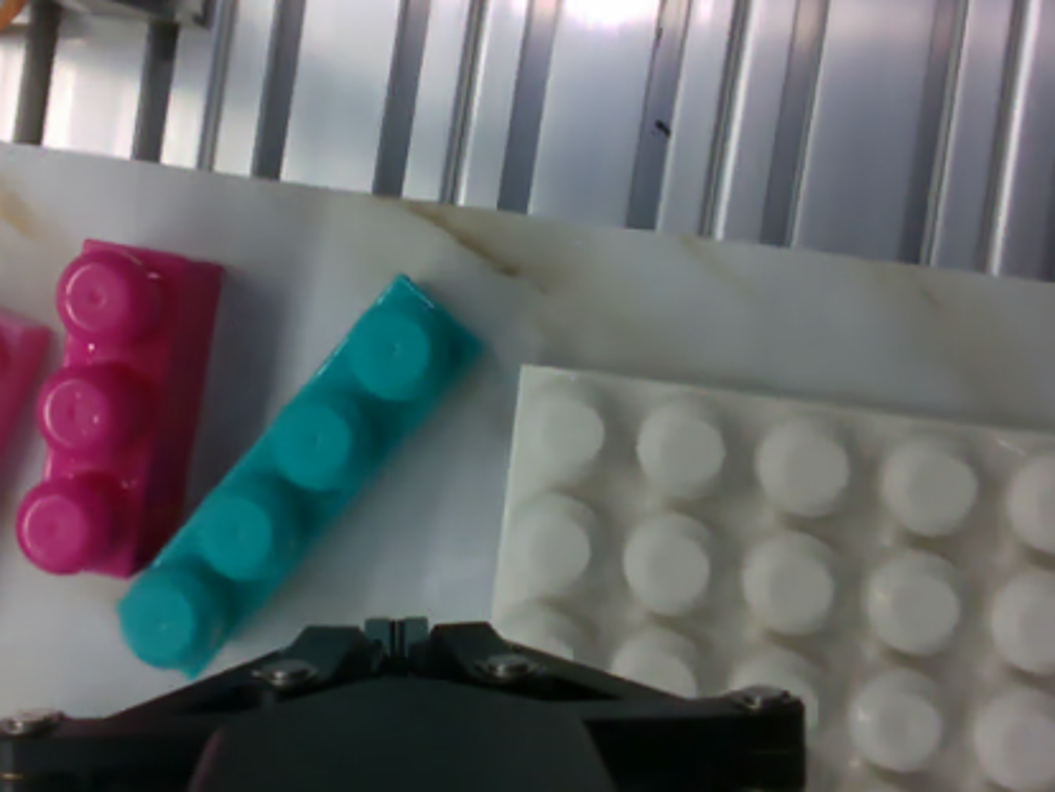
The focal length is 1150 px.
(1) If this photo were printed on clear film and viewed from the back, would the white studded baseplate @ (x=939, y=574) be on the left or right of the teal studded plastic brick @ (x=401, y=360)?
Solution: Left
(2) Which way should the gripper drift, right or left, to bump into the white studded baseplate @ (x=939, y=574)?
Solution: Right
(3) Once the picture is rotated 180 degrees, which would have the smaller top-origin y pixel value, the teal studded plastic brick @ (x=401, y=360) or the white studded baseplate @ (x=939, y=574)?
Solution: The white studded baseplate
